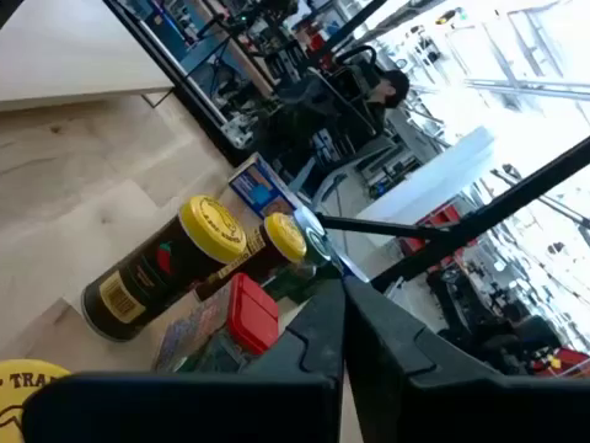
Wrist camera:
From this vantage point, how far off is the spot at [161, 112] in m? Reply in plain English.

About 0.613 m from the camera.

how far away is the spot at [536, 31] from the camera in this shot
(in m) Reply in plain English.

Looks like 3.309 m.

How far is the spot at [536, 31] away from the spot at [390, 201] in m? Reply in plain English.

About 1.860 m, straight-line.

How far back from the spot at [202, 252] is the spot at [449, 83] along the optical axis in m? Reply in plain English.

Looks like 3.561 m.

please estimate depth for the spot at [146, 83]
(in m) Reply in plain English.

The depth is 0.503 m.

